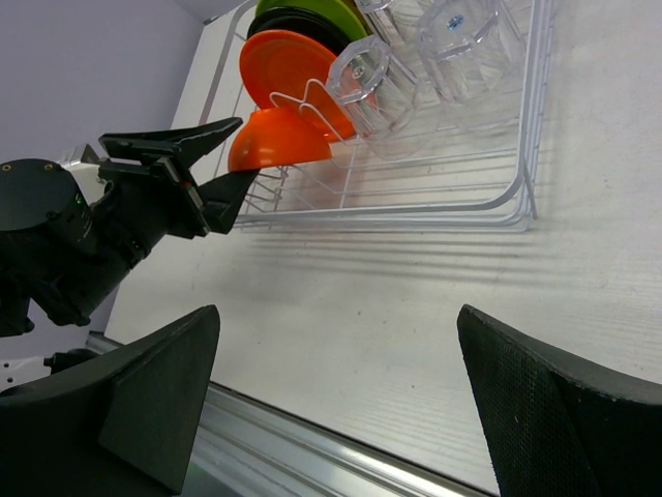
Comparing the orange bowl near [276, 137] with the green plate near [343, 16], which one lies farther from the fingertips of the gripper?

The green plate

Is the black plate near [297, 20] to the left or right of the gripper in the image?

Left

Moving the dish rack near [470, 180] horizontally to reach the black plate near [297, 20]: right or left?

Left

